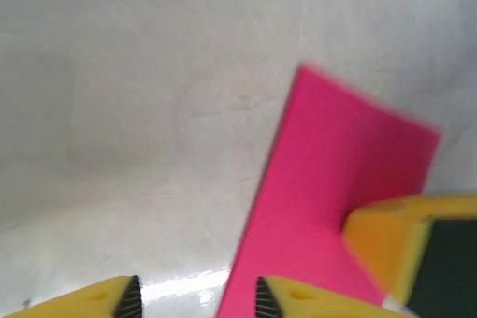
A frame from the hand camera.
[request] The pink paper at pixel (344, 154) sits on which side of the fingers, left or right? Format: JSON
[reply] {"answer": "right"}
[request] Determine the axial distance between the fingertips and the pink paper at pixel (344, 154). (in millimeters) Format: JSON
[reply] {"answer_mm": 78}
